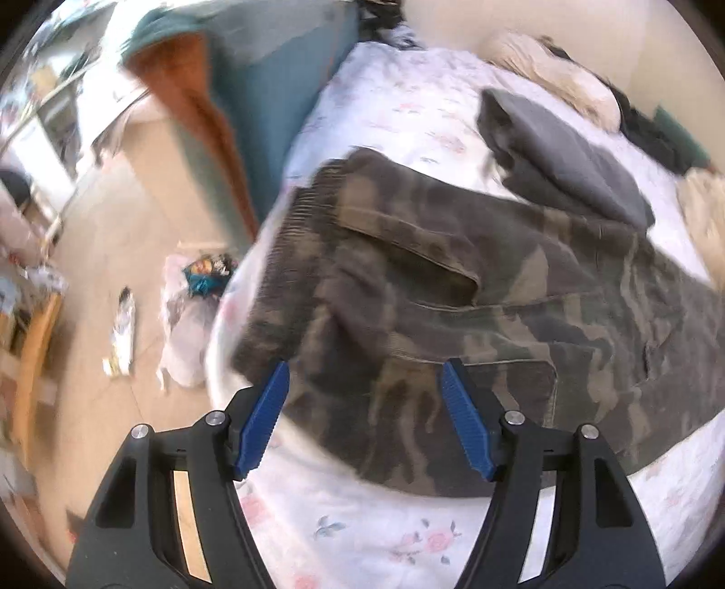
Prompt: How far does the camera sit from the spot at x=127, y=319?
A) 66 centimetres
B) 99 centimetres
C) 43 centimetres
D) 151 centimetres
Response: A) 66 centimetres

Prompt: What's the z-distance of the spot at x=471, y=297 from the camera?
A) 8 centimetres
B) 21 centimetres
C) 34 centimetres
D) 13 centimetres
Response: B) 21 centimetres

Prompt: The spot at x=182, y=210 is further than the spot at x=232, y=292 by how much?
A) 33 centimetres
B) 7 centimetres
C) 3 centimetres
D) 15 centimetres
Response: A) 33 centimetres

Prompt: What margin of depth does the spot at x=560, y=157 have over the spot at x=376, y=267?
A) 4 centimetres
B) 9 centimetres
C) 2 centimetres
Response: A) 4 centimetres

Prompt: What is the Euclidean distance between the spot at x=560, y=157 and the spot at x=232, y=292?
A) 38 centimetres
B) 71 centimetres
Response: A) 38 centimetres

Prompt: If I'm looking through this camera, how far away is the spot at x=249, y=257?
A) 22 centimetres
B) 12 centimetres
C) 40 centimetres
Response: A) 22 centimetres

